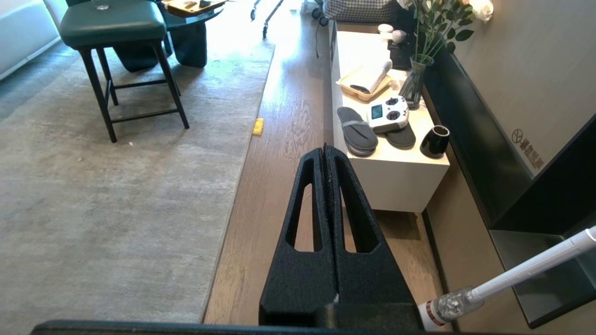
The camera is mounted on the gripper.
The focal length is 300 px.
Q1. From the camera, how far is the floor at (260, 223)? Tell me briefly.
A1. Depth: 1.32 meters.

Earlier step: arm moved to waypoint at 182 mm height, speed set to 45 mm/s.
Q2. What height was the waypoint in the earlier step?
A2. 182 mm

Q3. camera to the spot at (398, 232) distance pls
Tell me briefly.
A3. Estimated at 1.33 meters.

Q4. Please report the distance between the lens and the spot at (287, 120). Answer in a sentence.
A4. I'd estimate 1.86 meters.

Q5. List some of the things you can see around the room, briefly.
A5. stool, rug, slippers, vase of flowers, black cup, white cabinet

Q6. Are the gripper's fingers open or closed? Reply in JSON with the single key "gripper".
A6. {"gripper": "closed"}

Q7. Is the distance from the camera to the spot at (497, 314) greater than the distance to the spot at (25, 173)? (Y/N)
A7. N

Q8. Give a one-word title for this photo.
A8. Interior

